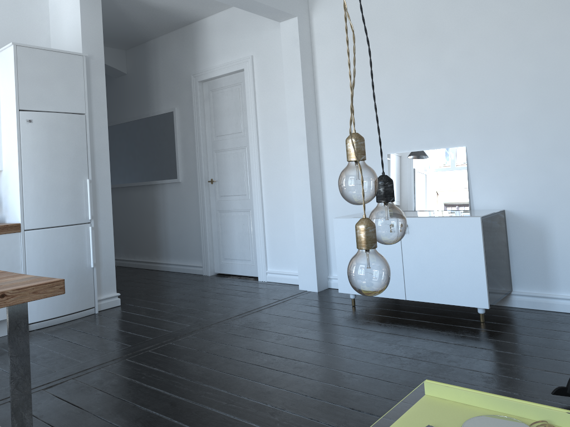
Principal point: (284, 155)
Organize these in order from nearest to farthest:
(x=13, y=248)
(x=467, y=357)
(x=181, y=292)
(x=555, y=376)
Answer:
(x=555, y=376) < (x=467, y=357) < (x=13, y=248) < (x=181, y=292)

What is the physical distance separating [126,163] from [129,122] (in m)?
0.59

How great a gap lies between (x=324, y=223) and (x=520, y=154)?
1902 millimetres

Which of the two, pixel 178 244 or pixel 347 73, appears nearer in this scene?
pixel 347 73

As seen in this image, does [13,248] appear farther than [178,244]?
No

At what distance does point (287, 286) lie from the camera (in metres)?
4.99

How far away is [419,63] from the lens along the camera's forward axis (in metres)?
4.16

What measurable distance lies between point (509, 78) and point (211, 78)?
3351 millimetres

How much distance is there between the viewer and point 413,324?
344 cm

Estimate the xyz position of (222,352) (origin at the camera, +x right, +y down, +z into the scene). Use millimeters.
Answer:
(-398, 1266, 3145)

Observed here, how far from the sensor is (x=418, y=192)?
13.6ft

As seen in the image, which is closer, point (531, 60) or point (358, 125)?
point (531, 60)

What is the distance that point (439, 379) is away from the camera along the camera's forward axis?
250 cm

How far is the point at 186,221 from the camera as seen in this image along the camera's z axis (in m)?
6.17

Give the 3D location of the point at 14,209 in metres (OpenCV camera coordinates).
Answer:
(-2.24, 0.45, 4.06)

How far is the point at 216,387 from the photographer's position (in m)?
2.61

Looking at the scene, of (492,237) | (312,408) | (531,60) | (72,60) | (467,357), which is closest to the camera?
(312,408)

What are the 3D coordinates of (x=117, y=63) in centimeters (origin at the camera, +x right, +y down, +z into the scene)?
(-236, -129, 691)

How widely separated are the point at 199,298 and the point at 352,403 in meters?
2.67

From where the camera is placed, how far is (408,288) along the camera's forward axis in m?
3.63

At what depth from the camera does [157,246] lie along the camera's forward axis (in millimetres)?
6560

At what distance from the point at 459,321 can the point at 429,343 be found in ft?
1.64

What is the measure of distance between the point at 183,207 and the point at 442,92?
358cm
